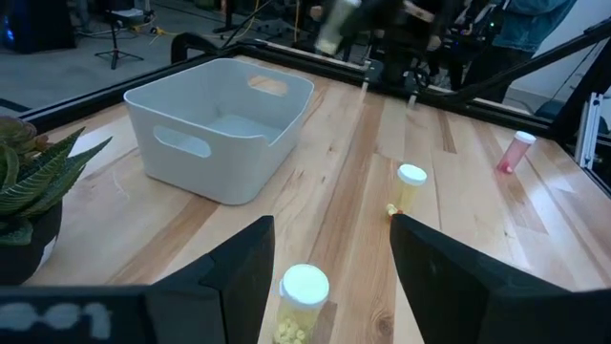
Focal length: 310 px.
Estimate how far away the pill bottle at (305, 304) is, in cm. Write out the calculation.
Real size ≈ 2.4 cm
Edge pixels: (281, 302), (322, 307)
Size in the image = √((322 - 281)² + (307 - 302)²) = 41 px
Distance = focal length · real size / size in the image = 310 · 2.4 / 41 = 18.1 cm
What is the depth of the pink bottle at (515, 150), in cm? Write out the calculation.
Real size ≈ 6.5 cm
Edge pixels: (501, 170), (527, 133)
Size in the image = √((527 - 501)² + (170 - 133)²) = 45 px
Distance = focal length · real size / size in the image = 310 · 6.5 / 45 = 44.8 cm
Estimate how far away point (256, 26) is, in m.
4.560
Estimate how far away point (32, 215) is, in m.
0.179
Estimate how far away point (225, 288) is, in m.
0.061
